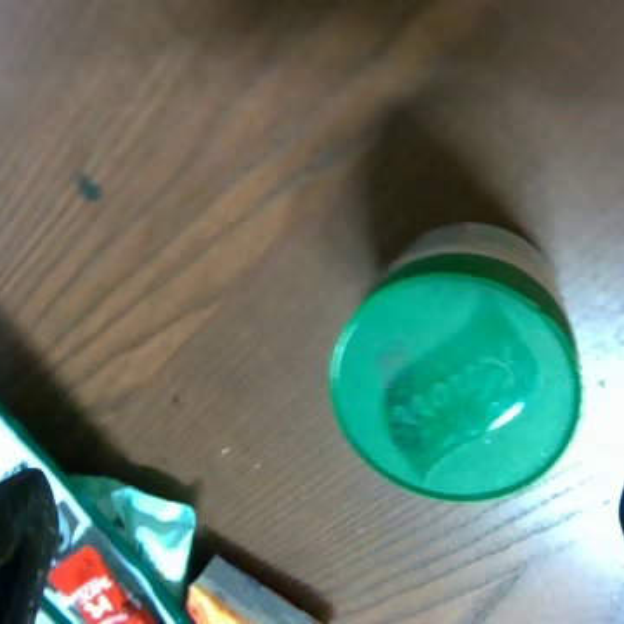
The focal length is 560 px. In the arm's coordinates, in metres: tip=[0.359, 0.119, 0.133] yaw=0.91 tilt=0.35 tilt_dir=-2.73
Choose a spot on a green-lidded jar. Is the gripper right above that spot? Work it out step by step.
Green-lidded jar: pixel (455, 370)
Going straight down, the gripper lands at: (398, 384)
Offset right in the picture ≈ 0.014 m
Offset up in the picture ≈ 0.006 m
Picture right, in the arm's axes = (cos(yaw), sin(yaw)) = (cos(0.91), sin(0.91)) = (0.614, 0.790)
Picture up, in the arm's axes = (-sin(yaw), cos(yaw)) = (-0.790, 0.614)
Move = offset right · picture right + offset up · picture up = 0.014 · (0.614, 0.790) + 0.006 · (-0.790, 0.614) = (0.004, 0.015) m
New position = tip + move = (0.359, 0.119) + (0.004, 0.015) = (0.363, 0.134) m
Distance to move = √(0.004² + 0.015²) = 0.016 m
Lined up (within 0.02 m)? 0.016 < 0.02, so yes
